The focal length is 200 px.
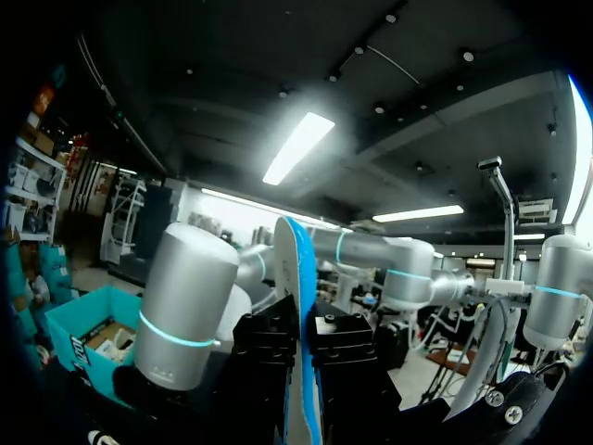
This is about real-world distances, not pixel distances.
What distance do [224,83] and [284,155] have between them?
128.3 cm

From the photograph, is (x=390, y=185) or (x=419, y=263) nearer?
(x=419, y=263)

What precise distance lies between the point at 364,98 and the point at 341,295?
7.396 ft

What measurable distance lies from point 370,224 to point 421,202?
165.8 cm

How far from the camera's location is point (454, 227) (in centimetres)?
415.9

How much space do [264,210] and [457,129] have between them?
4.60m

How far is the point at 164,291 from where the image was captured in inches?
5.24

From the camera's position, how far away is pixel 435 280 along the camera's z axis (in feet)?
1.49

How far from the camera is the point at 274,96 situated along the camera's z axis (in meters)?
2.03

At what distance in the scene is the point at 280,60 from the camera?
148.0cm

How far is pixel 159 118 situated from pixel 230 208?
2.93 m

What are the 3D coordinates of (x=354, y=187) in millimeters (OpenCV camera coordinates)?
(1075, -825, 3888)

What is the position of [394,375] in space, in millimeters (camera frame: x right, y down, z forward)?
(1049, 1677, 1580)

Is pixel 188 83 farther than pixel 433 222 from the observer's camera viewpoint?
No

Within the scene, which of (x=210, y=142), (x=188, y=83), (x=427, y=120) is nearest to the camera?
(x=427, y=120)

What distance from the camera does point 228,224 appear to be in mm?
4822

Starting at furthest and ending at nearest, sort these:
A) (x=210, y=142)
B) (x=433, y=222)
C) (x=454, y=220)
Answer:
1. (x=433, y=222)
2. (x=454, y=220)
3. (x=210, y=142)

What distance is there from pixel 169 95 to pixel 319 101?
7.342 ft

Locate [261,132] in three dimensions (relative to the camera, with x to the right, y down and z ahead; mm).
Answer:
(-627, -1484, 2742)

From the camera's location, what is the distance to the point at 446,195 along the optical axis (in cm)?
305.2

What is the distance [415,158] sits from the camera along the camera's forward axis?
2.48m

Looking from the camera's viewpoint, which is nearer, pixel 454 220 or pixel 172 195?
pixel 172 195

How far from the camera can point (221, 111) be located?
2.35m
